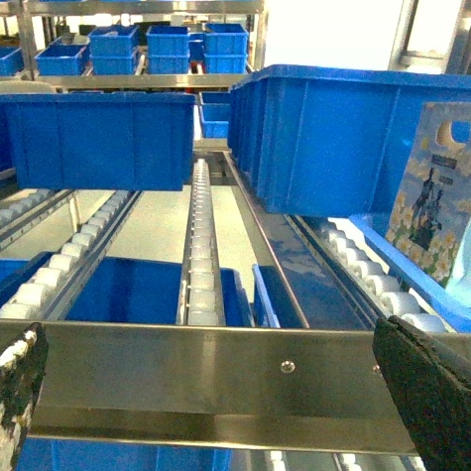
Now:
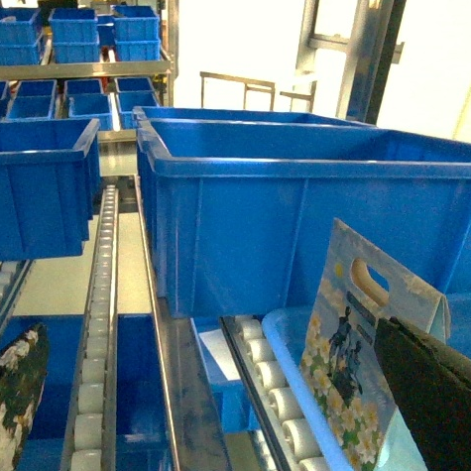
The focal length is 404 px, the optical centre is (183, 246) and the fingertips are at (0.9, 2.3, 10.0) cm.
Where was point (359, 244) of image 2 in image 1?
[445, 109]
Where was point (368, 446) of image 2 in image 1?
[444, 266]
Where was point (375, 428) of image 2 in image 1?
[451, 245]
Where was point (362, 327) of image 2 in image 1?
[444, 176]
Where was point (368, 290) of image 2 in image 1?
[452, 142]
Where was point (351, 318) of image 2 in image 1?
[434, 176]
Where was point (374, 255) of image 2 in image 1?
[458, 109]
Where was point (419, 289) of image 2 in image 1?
out of view
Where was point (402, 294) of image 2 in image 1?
out of view
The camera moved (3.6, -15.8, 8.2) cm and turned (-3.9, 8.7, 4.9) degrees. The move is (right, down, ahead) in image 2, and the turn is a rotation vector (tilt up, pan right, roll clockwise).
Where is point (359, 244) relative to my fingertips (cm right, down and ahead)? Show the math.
Match in image 1: (445, 109)
Lens distortion: small
Without the rotation = (445, 109) rotated by (3.9, -8.7, -4.9) degrees = (358, 71)
Parallax in y = 71 - 244 = -173 px
Pixels from centre = 71 - 246 = -175 px
Depth = (focal length * move down - pixels from centre * move ahead) / parallax = (404 * (-15.8) - (-175) * 8.2) / (-173) = (-6383.2 - (-1435)) / (-173) = -4948.2 / (-173) = 28.6 cm
Right of the camera = (x - centre x) * depth / focal length = (359 - 183) * 28.6 / 404 = 12.5 cm
Down from the camera = (y - centre y) * depth / focal length = (244 - 246) * 28.6 / 404 = -0.1 cm
Offset = (right, down, depth) - fingertips = (12.5, -0.1, 28.6) - (0.9, 2.3, 10.0) = (11.6, -2.4, 18.6) cm
Would closing now pinch that exact spot? no
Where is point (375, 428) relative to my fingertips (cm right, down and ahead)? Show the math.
Match in image 1: (451, 245)
Lens distortion: small
Without the rotation = (451, 245) rotated by (3.9, -8.7, -4.9) degrees = (369, 200)
Parallax in y = 200 - 428 = -228 px
Pixels from centre = 200 - 246 = -46 px
Depth = (focal length * move down - pixels from centre * move ahead) / parallax = (404 * (-15.8) - (-46) * 8.2) / (-228) = (-6383.2 - (-377.2)) / (-228) = -6006 / (-228) = 26.3 cm
Right of the camera: about 12.5 cm
Down from the camera: about 12.0 cm
Offset = (right, down, depth) - fingertips = (12.5, 12.0, 26.3) - (0.9, 2.3, 10.0) = (11.6, 9.7, 16.3) cm
Would closing now pinch that exact spot? no
